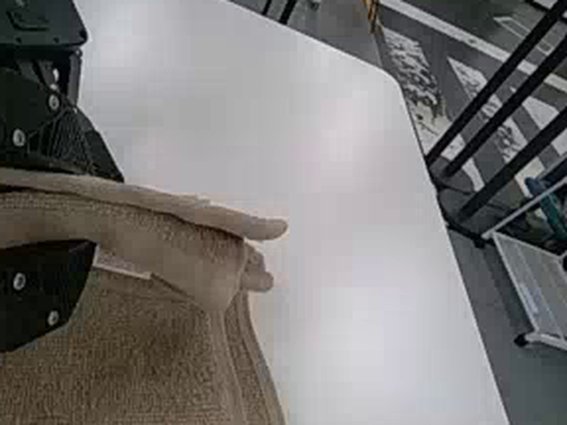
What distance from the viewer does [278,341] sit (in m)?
0.285

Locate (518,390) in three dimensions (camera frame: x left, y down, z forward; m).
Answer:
(-0.808, 0.618, 1.568)

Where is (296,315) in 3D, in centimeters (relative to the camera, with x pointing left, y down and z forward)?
(-0.8, 7.3, 30.5)

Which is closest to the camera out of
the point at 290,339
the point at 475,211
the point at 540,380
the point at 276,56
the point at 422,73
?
the point at 290,339

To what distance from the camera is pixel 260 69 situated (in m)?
0.526

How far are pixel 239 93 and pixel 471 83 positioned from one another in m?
3.851

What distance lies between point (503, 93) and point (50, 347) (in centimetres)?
424.3

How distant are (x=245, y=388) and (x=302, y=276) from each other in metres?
0.109

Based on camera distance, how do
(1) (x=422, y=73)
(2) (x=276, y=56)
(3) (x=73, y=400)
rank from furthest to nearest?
1. (1) (x=422, y=73)
2. (2) (x=276, y=56)
3. (3) (x=73, y=400)

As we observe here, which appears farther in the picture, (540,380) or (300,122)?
(540,380)

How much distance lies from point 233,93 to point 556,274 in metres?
2.057

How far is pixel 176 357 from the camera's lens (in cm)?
22.8

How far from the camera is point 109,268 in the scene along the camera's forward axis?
248 mm

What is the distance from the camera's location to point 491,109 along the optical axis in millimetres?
3431

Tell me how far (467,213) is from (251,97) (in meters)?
1.891

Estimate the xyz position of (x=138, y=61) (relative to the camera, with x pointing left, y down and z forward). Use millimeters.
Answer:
(150, -156, 426)

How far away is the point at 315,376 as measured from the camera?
27.8 centimetres

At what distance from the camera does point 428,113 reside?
2.974 metres

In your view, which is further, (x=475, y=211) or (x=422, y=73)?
(x=422, y=73)

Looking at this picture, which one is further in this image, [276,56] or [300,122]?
[276,56]

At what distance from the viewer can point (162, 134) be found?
1.211ft

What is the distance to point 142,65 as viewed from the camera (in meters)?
0.424

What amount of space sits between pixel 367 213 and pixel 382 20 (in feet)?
13.526
